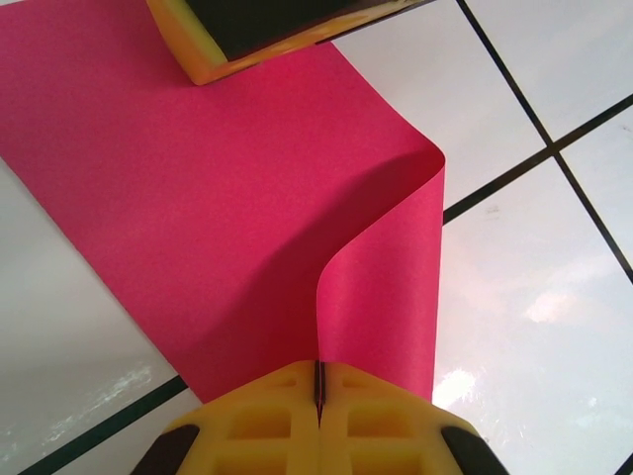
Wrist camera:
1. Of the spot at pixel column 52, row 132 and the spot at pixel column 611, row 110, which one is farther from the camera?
spot at pixel column 611, row 110
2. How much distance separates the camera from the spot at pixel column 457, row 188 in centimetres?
13.1
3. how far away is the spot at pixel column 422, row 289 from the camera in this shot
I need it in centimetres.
11.2
